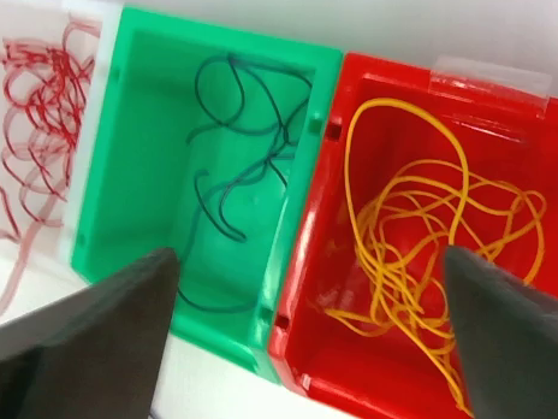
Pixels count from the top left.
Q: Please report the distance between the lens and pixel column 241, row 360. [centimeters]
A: 29.3 centimeters
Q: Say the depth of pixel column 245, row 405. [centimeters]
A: 34.3 centimeters
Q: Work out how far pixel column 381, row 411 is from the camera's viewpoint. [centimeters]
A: 25.7 centimeters
